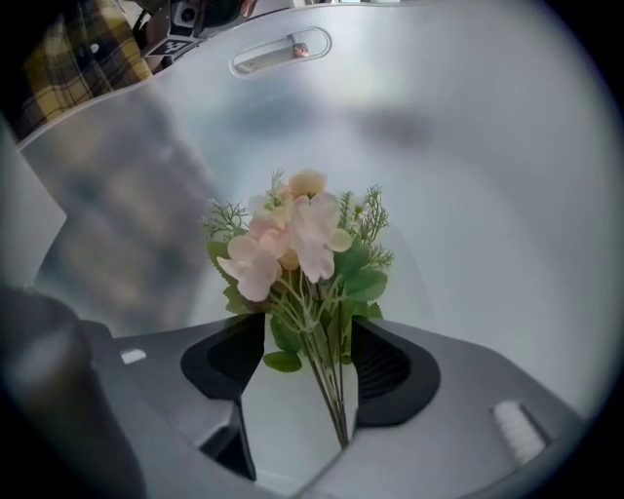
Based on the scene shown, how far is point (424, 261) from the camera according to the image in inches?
7.62

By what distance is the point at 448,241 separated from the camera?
0.194 metres

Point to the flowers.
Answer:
(292, 240)

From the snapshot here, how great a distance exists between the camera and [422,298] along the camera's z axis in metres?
0.181
